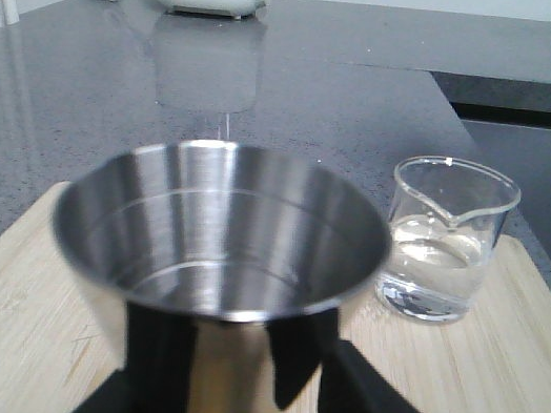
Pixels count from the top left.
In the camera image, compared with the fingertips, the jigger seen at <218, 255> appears higher.
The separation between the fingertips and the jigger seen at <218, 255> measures 3.0 centimeters.
